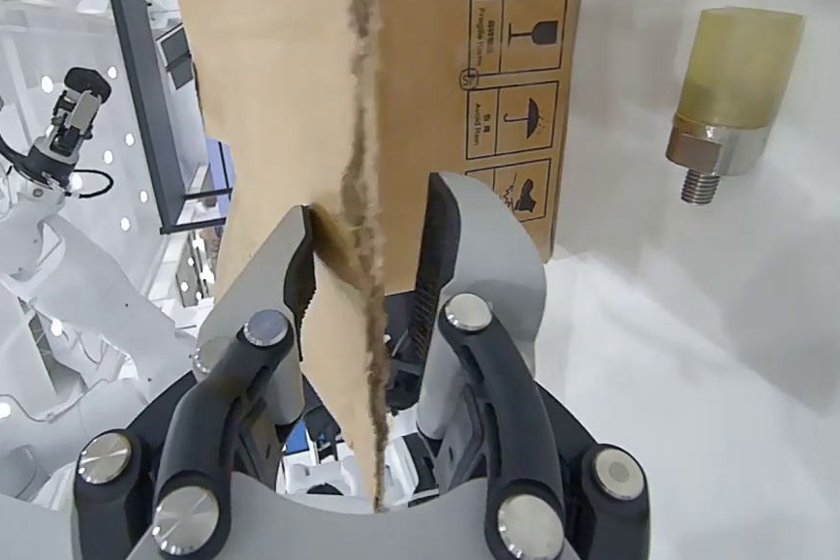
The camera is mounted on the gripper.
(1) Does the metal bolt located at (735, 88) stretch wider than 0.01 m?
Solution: yes
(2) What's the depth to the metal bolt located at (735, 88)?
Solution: The distance from the camera to the metal bolt located at (735, 88) is 0.124 m.
